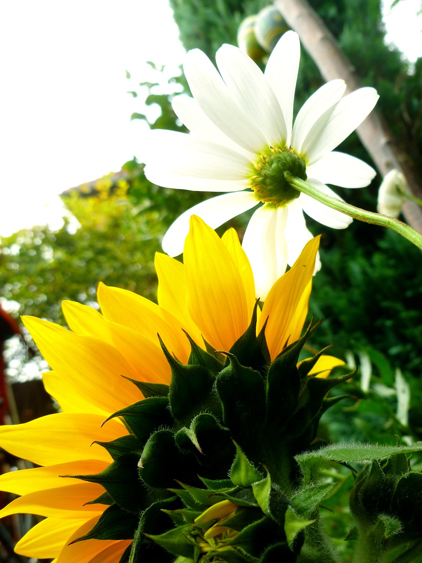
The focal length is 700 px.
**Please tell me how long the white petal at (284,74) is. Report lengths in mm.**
39 millimetres

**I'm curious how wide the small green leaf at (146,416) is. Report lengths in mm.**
12 millimetres

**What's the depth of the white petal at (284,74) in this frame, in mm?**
245 millimetres

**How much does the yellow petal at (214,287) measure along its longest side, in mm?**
45 millimetres

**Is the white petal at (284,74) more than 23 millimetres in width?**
no

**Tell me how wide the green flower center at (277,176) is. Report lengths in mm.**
19 millimetres

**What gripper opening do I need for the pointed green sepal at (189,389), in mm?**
15 millimetres

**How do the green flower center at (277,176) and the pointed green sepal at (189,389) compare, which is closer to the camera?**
the pointed green sepal

